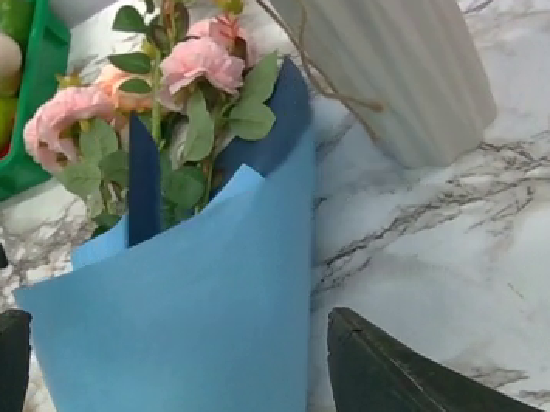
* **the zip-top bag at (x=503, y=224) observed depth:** not in this picture
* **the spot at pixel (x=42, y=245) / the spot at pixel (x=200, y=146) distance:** 0.234m
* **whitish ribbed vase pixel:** (x=354, y=10)
